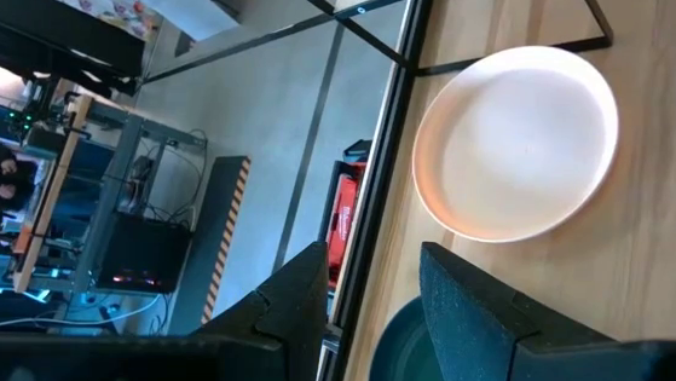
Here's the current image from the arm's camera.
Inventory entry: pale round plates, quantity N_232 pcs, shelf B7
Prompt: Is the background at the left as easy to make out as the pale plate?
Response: No, the background at the left is darker and harder to make out.

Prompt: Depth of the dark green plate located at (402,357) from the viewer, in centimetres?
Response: roughly 37.7 centimetres

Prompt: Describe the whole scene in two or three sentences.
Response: Dark gripper fingers reach in from the bottom of a tilted view, over a light wood surface holding a pale round plate and part of a dark green round dish. Beyond the black edge of the surface is a grey floor with a red and black item on it. A cluttered work area with frames, cables and electronic equipment is in the background.

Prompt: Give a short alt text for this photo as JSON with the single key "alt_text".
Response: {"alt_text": "Dark gripper fingers above a wooden surface with a pale round plate, with a workshop floor beyond"}

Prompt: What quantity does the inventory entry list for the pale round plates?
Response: N_232 pcs

